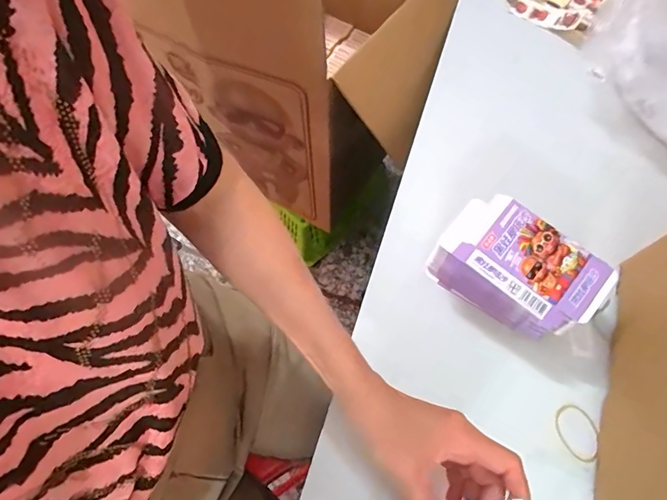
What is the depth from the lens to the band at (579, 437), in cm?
40.3
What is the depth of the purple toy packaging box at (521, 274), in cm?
43.5
